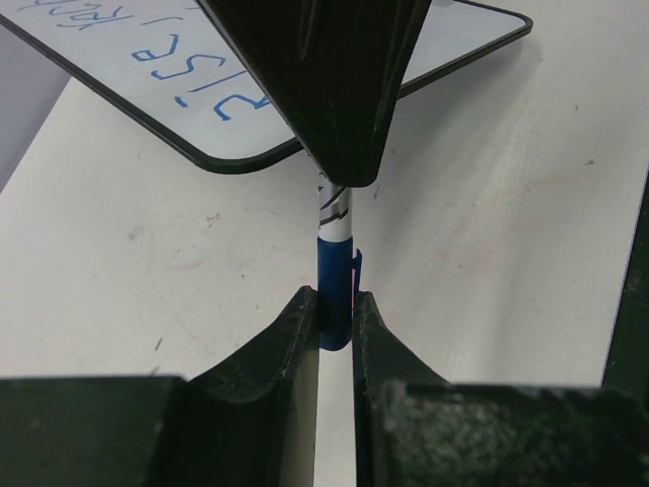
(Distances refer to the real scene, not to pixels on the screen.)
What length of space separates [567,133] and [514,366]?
18.4cm

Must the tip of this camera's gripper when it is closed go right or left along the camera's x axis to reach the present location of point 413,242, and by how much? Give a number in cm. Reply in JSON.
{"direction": "right", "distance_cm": 6.7}

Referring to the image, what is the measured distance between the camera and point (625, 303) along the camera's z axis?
0.900ft

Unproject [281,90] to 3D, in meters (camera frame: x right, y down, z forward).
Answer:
(-0.009, -0.033, 0.098)

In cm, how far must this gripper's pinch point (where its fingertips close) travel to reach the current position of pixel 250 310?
24.7

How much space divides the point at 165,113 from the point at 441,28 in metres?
0.212

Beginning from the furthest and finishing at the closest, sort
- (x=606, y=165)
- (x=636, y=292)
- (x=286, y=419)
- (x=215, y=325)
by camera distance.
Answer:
1. (x=215, y=325)
2. (x=606, y=165)
3. (x=636, y=292)
4. (x=286, y=419)

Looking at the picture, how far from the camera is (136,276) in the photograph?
45.0cm

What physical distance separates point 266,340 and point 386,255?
0.262 meters

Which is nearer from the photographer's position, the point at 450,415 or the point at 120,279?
the point at 450,415

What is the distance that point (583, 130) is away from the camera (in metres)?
0.325

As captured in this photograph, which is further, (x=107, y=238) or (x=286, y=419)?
(x=107, y=238)

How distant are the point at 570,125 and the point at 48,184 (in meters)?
0.584

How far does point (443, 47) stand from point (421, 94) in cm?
9.9

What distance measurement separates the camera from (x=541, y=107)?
1.132ft

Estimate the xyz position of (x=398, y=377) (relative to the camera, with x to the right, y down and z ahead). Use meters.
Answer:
(0.013, 0.024, 0.076)

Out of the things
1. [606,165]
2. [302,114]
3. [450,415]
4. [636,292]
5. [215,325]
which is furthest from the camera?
[215,325]

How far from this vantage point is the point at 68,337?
0.456 m

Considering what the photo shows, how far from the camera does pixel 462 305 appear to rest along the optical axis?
314 millimetres

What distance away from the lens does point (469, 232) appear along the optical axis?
332 millimetres

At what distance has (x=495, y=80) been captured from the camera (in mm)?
370

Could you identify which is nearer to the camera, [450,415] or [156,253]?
[450,415]

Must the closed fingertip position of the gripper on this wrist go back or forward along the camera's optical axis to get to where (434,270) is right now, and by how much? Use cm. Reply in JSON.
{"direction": "forward", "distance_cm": 18.3}

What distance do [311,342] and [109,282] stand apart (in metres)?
0.412

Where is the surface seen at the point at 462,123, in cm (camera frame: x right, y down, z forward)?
(11.8, -10.2, 36.7)

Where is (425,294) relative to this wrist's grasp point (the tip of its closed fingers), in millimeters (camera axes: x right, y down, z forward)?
(72, 20, 179)

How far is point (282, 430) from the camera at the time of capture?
0.242 feet
